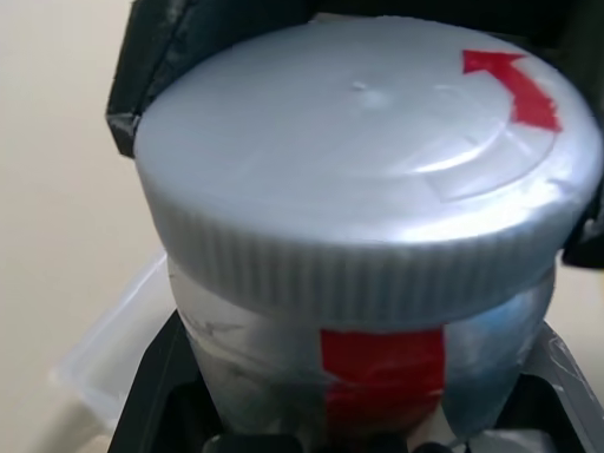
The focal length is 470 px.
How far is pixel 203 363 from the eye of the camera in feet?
0.249

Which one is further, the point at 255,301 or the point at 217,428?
the point at 217,428

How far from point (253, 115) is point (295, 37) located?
25mm

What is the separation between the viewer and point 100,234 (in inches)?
11.67

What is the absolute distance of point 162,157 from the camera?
0.063 m

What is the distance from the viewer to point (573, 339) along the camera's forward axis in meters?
0.256

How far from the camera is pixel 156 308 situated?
0.817 ft

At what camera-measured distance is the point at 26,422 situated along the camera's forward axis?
0.652 ft

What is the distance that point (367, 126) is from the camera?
0.064 metres

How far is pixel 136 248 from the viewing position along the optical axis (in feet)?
0.946

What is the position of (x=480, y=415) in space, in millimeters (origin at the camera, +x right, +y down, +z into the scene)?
(29, 31, 73)

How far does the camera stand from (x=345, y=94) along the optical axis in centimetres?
7.0

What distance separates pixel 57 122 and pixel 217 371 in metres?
0.392

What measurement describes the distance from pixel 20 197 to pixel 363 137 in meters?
0.323

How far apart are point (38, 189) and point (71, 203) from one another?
2.9 centimetres

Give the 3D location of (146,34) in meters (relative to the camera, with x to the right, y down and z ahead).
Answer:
(-0.025, -0.031, 0.077)

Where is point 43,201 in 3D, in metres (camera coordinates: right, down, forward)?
(-0.175, -0.017, 0.316)

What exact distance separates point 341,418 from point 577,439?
3.7 cm
